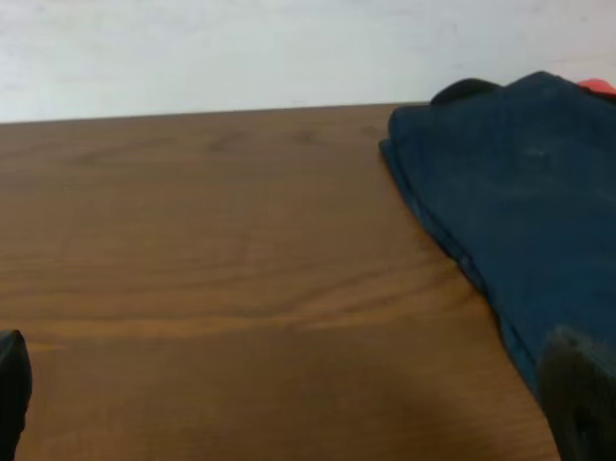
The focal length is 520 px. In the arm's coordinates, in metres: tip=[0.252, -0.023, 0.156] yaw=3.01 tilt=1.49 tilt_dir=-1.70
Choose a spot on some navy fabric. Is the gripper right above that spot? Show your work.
Navy fabric: pixel (612, 224)
Where the gripper would land: below the picture
Gap right in the picture: about 0.233 m
Gap up in the picture: about 0.246 m
Picture right, in the arm's axes = (cos(yaw), sin(yaw)) = (cos(3.01), sin(3.01)) = (-0.991, 0.131)
Picture up, in the arm's axes = (-sin(yaw), cos(yaw)) = (-0.131, -0.991)
Move = gap right * picture right + gap up * picture up = 0.233 * (-0.991, 0.131) + 0.246 * (-0.131, -0.991) = (-0.263, -0.213) m
New position = tip + move = (0.252, -0.023) + (-0.263, -0.213) = (-0.011, -0.236) m
Length of the move = sqrt((-0.263)^2 + (-0.213)^2) = 0.338 m
Lined up (within 0.02 m)? 0.338 >= 0.02, so no
